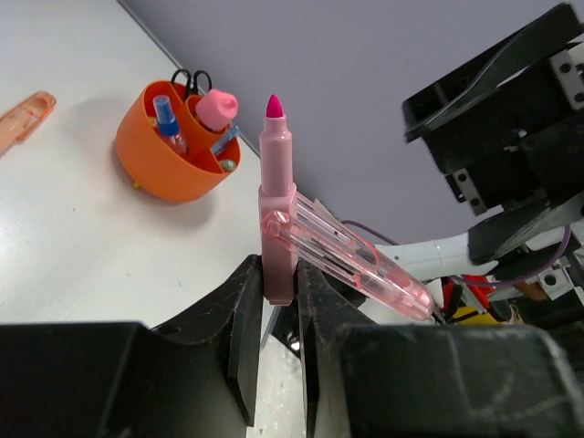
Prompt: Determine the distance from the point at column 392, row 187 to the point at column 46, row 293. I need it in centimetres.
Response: around 64.5 centimetres

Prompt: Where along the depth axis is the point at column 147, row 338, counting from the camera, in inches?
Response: around 1.5 inches

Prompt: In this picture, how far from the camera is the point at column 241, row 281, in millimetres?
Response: around 110 millimetres

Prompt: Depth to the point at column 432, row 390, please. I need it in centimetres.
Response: around 3.1 centimetres

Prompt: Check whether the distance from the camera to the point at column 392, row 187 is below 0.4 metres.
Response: no

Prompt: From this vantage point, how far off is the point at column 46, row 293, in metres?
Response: around 0.325 metres

